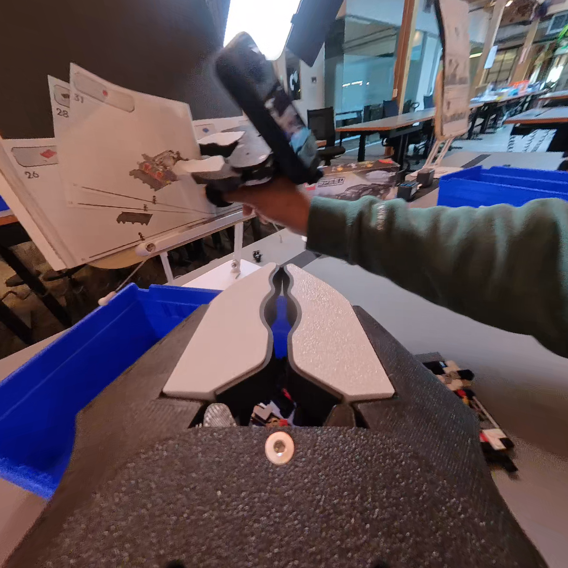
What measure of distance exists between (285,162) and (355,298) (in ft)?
0.890

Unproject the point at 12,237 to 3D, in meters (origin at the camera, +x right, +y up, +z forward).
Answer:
(-1.266, 0.216, 1.110)

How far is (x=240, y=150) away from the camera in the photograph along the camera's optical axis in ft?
0.849

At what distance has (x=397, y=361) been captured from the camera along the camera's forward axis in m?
0.073

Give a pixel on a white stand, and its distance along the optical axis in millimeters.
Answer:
(196, 230), 338 millimeters

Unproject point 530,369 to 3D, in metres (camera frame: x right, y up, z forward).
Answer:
(0.299, -0.104, 0.289)

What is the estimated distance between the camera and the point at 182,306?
335 millimetres

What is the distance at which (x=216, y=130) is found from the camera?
344 millimetres

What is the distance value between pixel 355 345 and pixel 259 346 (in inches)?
1.23

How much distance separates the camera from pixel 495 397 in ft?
0.876

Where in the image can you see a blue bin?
[92,353]

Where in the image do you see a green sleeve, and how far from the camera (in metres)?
[430,261], 0.225 metres

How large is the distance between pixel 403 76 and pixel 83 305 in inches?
235.15

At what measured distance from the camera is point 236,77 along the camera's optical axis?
183mm

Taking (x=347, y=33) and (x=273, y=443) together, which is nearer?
(x=273, y=443)

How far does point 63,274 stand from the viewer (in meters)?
2.013

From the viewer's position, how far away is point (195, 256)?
2.078 metres

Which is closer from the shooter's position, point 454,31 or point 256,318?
point 256,318

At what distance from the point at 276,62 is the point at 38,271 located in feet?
9.172

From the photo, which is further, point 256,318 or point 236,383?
point 256,318
